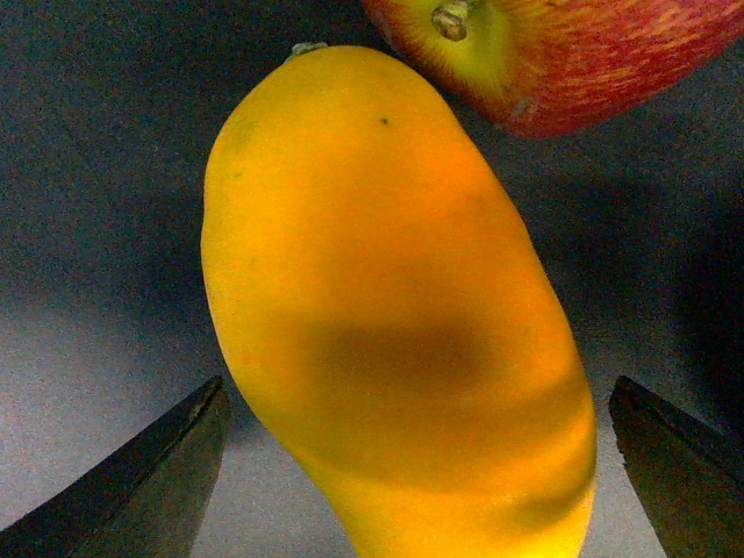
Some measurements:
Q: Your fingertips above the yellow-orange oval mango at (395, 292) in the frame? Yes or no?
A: No
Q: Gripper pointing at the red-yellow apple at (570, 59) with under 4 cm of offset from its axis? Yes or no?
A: No
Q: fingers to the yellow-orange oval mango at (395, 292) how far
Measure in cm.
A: 3.6 cm
